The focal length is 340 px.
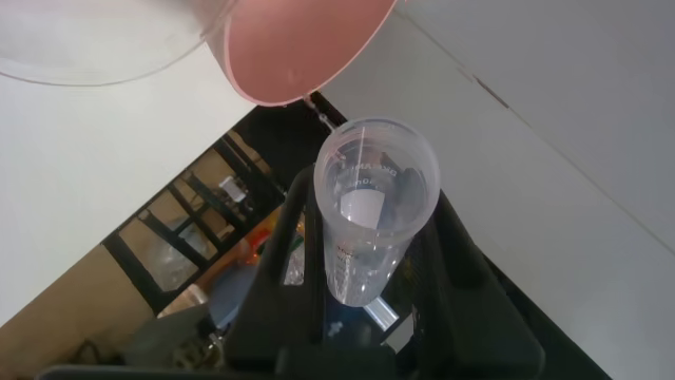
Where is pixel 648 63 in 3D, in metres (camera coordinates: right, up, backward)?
(0.220, 0.091, -0.238)

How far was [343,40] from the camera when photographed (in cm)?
26.3

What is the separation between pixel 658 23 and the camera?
0.23 m

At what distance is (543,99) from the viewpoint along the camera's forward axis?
31.8 centimetres

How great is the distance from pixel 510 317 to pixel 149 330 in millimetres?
3154

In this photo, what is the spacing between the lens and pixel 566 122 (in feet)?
1.03

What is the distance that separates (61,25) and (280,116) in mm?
994

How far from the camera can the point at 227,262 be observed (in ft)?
2.90

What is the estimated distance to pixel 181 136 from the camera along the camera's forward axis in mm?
312

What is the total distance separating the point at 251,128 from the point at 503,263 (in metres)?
0.94

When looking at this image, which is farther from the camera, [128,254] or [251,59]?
[128,254]

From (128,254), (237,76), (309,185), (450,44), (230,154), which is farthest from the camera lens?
(230,154)

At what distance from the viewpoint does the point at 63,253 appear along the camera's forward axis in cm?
31.5

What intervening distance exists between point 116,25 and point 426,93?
35.9 centimetres

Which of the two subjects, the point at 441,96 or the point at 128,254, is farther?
the point at 128,254

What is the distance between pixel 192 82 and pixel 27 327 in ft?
6.79

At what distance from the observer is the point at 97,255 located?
1626 millimetres

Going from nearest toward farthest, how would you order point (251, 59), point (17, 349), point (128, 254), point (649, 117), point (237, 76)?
point (237, 76), point (251, 59), point (649, 117), point (128, 254), point (17, 349)

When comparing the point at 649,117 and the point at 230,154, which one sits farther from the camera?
the point at 230,154

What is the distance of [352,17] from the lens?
0.845ft

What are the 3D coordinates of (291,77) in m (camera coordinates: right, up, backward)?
(-0.032, 0.085, -0.249)

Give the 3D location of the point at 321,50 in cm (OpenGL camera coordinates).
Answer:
(-1.1, 11.0, -26.1)

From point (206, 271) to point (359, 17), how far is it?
2.510 ft
